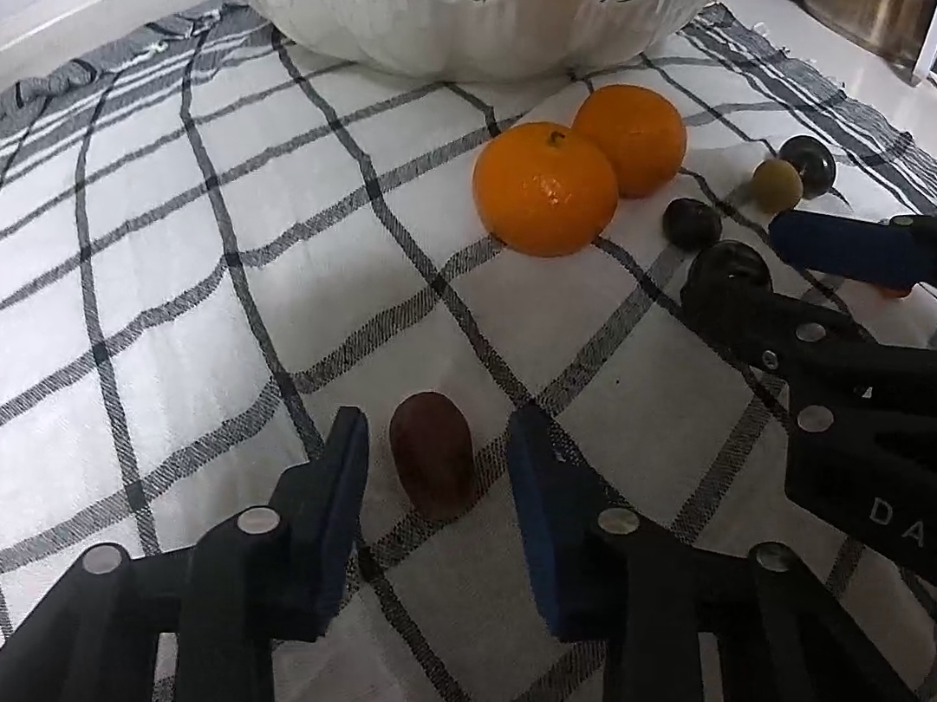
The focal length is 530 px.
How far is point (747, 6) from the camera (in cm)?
37.2
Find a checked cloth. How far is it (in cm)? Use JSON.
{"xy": [95, 259], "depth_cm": 18.2}
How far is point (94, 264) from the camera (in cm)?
18.0
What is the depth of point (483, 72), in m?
0.23
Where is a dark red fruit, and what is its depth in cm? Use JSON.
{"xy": [432, 459], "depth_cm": 12.0}
